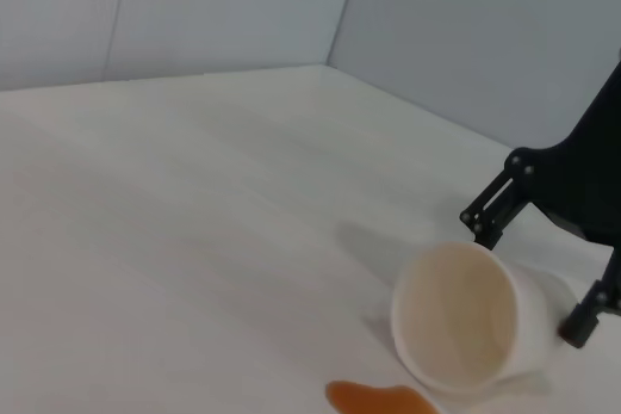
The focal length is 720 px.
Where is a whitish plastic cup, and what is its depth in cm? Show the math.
Location: (476, 319)
Endpoints: (395, 291), (550, 356)
Span in the image = √((550 − 395)² + (356 − 291)²) = 168 px
Physical span ≈ 8.5 cm
Distance = focal length × physical span / span in the image = 720 × 8.5 / 168 = 36.4 cm
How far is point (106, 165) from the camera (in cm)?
45.7
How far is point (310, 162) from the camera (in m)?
0.590
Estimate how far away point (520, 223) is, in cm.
63.3
